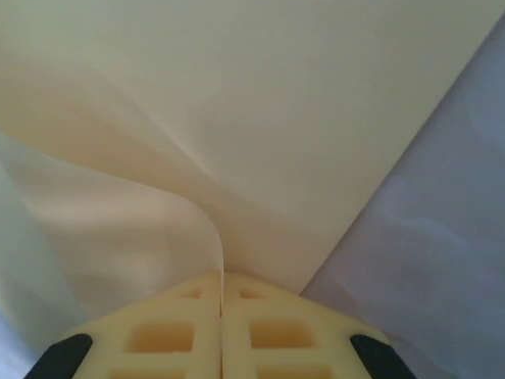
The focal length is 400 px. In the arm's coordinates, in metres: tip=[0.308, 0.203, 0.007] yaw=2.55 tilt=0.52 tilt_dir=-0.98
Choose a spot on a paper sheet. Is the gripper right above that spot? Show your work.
Paper sheet: at (236, 53)
Spot straight below the gripper: (224, 292)
Offset right in the picture ≈ 0.004 m
Offset up in the picture ≈ 0.055 m
Picture right, in the arm's axes = (cos(yaw), sin(yaw)) = (cos(2.55), sin(2.55)) = (-0.830, 0.558)
Picture up, in the arm's axes = (-sin(yaw), cos(yaw)) = (-0.558, -0.830)
Move = offset right · picture right + offset up · picture up = 0.004 · (-0.830, 0.558) + 0.055 · (-0.558, -0.830) = (-0.034, -0.043) m
Target = tip + move = (0.308, 0.203) + (-0.034, -0.043) = (0.274, 0.160) m
Distance to move = √((-0.034)² + (-0.043)²) = 0.055 m
Lined up (within 0.02 m)? 0.055 ≥ 0.02, so no
